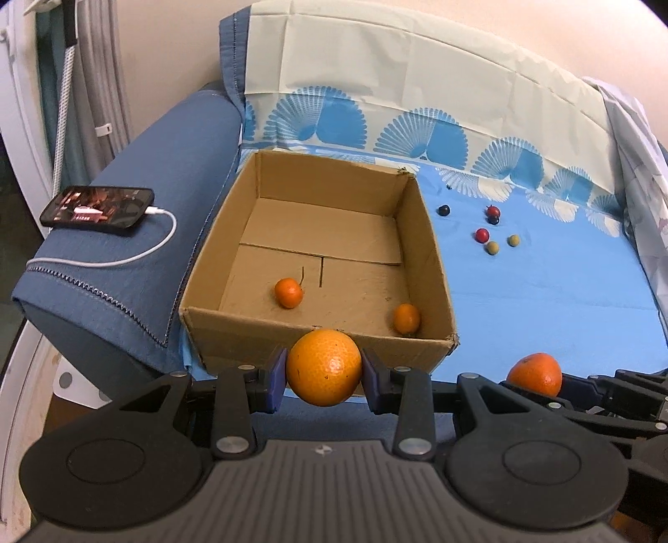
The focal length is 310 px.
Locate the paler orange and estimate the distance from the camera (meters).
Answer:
[323,368], 0.123 meters

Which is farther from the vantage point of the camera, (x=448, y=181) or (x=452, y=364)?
(x=448, y=181)

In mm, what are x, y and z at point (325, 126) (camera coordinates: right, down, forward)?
(-1, -389, 727)

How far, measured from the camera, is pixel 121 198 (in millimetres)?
314

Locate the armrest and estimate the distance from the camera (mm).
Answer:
(138, 233), 308 mm

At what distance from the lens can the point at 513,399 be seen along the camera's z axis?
0.076 m

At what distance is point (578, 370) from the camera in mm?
409

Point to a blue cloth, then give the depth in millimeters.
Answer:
(542,292), 530 millimeters

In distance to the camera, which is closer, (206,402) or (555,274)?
(206,402)

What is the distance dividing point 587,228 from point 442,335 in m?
0.865

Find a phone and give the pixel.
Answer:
(97, 208)

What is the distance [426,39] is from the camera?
0.581 meters

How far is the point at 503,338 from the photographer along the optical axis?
452 millimetres

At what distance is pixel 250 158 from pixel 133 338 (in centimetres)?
34.1

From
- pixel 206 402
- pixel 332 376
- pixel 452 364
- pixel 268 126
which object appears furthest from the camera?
pixel 268 126

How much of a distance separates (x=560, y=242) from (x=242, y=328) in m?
0.814

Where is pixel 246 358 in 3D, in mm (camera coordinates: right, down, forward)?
(-88, 87, 327)

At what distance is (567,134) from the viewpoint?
2.286 feet

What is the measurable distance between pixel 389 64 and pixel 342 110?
17.5 cm

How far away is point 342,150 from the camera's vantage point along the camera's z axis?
0.763 meters

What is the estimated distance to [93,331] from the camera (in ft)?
0.769
